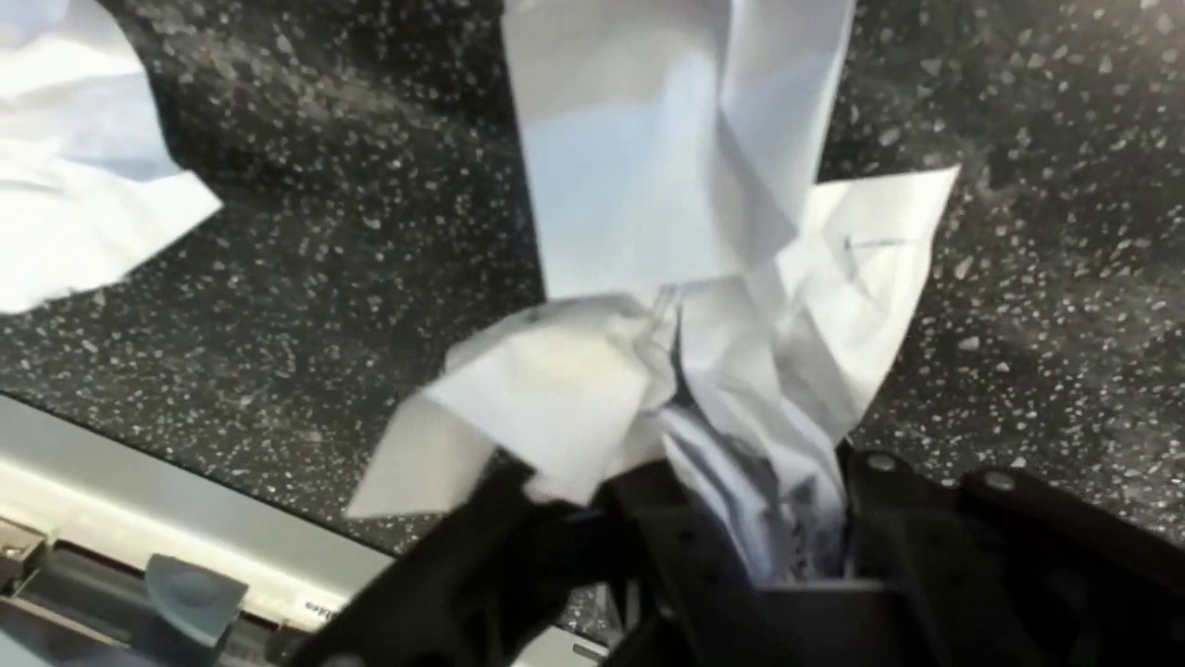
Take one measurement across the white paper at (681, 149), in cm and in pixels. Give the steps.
Real size ≈ 3.7 cm
Opposite edges: (523, 149), (819, 149)
Size in pixels = 819 - 523 = 296 px
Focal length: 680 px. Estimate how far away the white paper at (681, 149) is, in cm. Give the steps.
Depth = focal length × real size / size in pixels = 680 × 3.7 / 296 = 8.5 cm
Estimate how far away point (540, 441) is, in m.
0.118
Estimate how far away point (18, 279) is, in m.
0.130
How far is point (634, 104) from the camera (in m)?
0.087
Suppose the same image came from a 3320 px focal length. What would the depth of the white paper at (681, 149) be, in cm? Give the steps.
Depth = focal length × real size / size in pixels = 3320 × 3.7 / 296 = 41.5 cm
